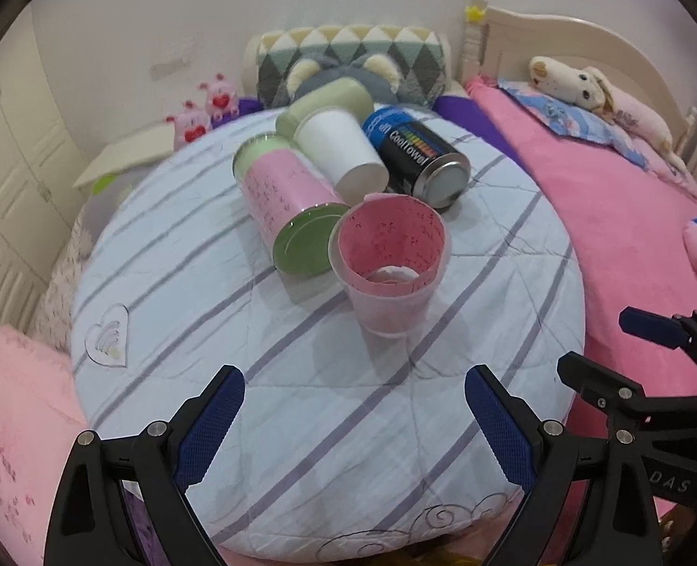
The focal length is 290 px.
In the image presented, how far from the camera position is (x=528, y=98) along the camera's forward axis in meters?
0.718

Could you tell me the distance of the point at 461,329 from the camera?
185mm

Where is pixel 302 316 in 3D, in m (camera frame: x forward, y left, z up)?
(0.199, 0.032, -0.023)

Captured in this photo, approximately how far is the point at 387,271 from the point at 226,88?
2.841 feet

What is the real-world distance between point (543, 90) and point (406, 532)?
1235 mm

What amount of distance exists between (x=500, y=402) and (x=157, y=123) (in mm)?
1705

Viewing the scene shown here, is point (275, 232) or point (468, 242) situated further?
point (468, 242)

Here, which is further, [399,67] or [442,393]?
[399,67]

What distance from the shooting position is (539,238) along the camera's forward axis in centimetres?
22.9

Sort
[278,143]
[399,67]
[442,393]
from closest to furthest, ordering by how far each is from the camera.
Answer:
[442,393] → [278,143] → [399,67]

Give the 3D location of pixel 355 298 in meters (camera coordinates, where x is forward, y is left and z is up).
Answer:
(0.153, -0.004, -0.008)

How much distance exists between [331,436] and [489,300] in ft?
0.477

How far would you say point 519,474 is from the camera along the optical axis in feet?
0.193

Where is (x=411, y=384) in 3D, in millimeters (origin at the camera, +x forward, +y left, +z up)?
(168, -39, -63)

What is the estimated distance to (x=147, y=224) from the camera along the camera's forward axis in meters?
0.267

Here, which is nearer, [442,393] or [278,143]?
[442,393]

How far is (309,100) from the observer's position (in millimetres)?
275

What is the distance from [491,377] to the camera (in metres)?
0.094

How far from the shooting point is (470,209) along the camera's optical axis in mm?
252

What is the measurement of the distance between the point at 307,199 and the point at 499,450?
6.58 inches

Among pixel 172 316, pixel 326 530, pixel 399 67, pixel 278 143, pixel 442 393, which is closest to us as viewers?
pixel 326 530

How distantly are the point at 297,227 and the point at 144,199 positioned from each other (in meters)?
0.272

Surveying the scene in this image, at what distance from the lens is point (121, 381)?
0.167m
